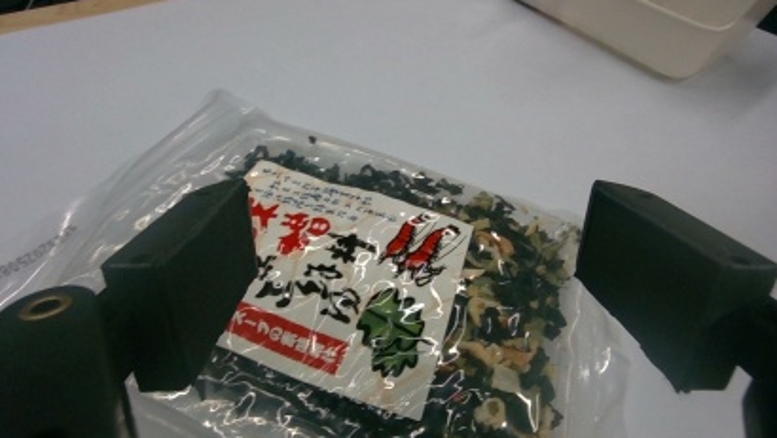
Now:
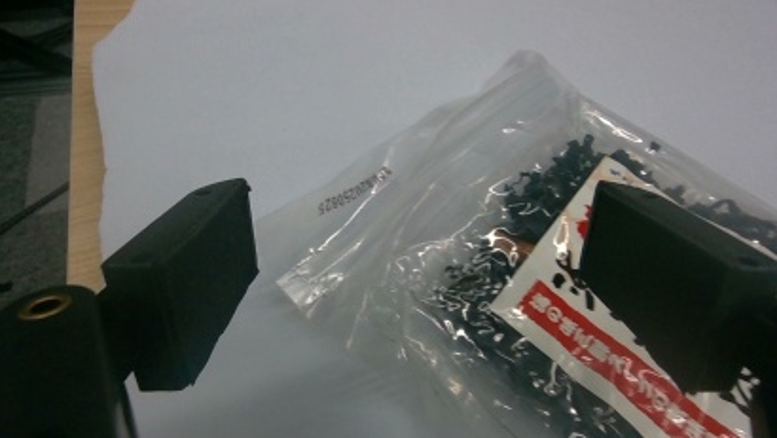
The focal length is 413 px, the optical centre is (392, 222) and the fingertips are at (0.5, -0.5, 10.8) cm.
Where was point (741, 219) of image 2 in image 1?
[376, 177]
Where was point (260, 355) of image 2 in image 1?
out of view
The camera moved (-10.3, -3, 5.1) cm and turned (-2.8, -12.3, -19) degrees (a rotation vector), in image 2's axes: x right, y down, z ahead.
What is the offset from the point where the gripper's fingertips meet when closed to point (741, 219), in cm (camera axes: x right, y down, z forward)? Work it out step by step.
Same point in image 1: (376, 177)
Lens distortion: small
With the camera's turn undone = (376, 177) rotated by (2.8, 12.3, 19) degrees = (483, 168)
Disparity in x = 483 - 741 = -258 px
Pixels from centre = 483 - 392 = 91 px
Depth = (focal length × move right - pixels from centre × move ahead) / disparity = (413 × (-10.3) - 91 × 5.1) / (-258) = (-4253.9 - 464.1) / (-258) = -4718 / (-258) = 18.3 cm
Right of the camera ≈ 15.7 cm
Down from the camera ≈ -0.2 cm
Offset = (right, down, depth) - fingertips = (15.7, -0.2, 18.3) - (0.5, -0.5, 10.8) = (15.2, 0.3, 7.5) cm
Between the fingers? no
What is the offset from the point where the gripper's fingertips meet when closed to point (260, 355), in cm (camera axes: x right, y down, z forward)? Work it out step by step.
Same point in image 1: out of view, so can't triangulate
Depth ≈ 13.1 cm
Right of the camera = (x - centre x) × depth / focal length = (260 - 392) × 13.1 / 413 = -4.2 cm
Down from the camera = (y - centre y) × depth / focal length = (355 - 222) × 13.1 / 413 = 4.2 cm
Offset = (right, down, depth) - fingertips = (-4.2, 4.2, 13.1) - (0.5, -0.5, 10.8) = (-4.7, 4.7, 2.3) cm
Between the fingers? no
